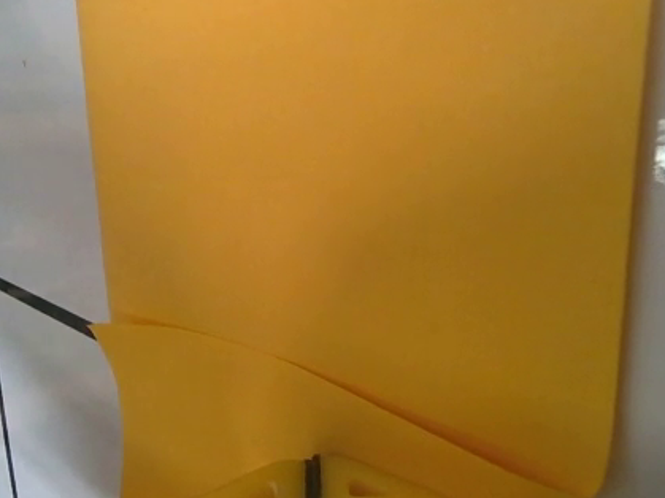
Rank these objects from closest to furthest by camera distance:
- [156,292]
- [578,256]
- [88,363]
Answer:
[578,256]
[156,292]
[88,363]

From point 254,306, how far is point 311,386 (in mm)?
16

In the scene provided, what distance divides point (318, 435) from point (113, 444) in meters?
0.070

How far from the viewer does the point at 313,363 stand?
0.091 m

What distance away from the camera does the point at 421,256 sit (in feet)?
0.248

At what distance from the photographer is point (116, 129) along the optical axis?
0.114 metres

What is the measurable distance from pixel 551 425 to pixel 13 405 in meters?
0.164

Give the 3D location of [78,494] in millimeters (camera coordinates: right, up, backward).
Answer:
(-67, -65, -160)

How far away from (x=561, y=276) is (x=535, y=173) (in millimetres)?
11

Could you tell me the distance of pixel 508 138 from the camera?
66mm

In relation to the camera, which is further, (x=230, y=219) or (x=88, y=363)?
(x=88, y=363)

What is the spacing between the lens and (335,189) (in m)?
0.083

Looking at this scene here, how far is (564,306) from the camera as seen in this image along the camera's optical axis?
0.214 feet

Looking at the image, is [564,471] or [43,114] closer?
[564,471]

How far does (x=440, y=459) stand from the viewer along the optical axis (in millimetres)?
78

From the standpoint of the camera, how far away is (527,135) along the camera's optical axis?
0.064 m

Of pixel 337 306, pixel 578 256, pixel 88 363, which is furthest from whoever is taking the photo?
pixel 88 363

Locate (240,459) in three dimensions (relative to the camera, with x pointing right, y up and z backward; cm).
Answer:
(-1.6, -3.7, -10.8)

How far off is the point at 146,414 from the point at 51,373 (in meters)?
0.046

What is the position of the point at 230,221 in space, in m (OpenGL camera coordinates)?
(-0.016, 0.004, -0.098)

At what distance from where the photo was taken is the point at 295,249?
89mm

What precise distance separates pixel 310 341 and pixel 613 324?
4.2 centimetres

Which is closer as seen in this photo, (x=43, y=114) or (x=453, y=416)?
(x=453, y=416)
